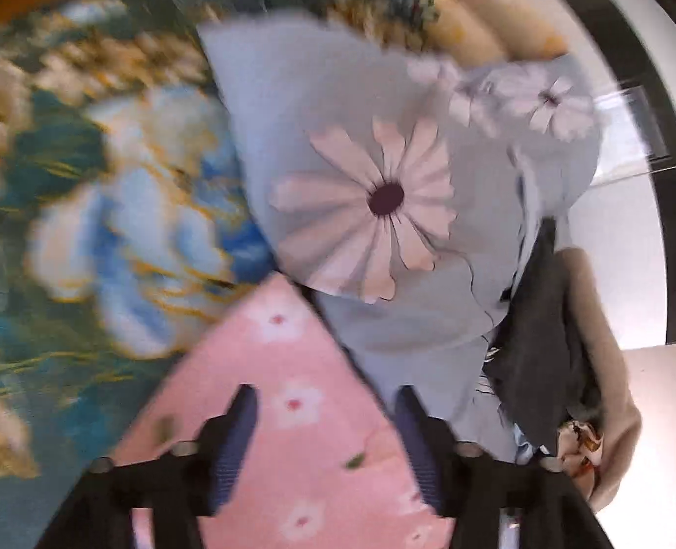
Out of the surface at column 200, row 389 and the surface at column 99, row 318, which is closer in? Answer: The surface at column 99, row 318
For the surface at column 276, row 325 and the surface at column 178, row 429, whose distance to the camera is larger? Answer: The surface at column 276, row 325
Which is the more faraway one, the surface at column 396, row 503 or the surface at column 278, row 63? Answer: The surface at column 396, row 503
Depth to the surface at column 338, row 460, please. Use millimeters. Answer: Approx. 180 mm
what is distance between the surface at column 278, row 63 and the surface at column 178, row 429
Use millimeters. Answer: Approx. 235 mm
